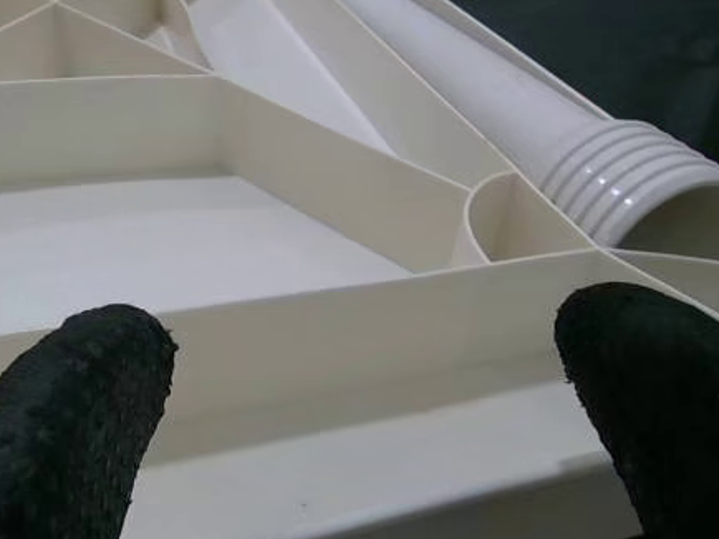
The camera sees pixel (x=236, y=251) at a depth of 22.1 cm.
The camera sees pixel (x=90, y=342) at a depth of 8.0 cm.
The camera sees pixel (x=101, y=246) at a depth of 21.5 cm.
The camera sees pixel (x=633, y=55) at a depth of 43.4 cm.
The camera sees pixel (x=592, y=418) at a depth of 9.5 cm.
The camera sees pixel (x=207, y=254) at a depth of 21.7 cm.
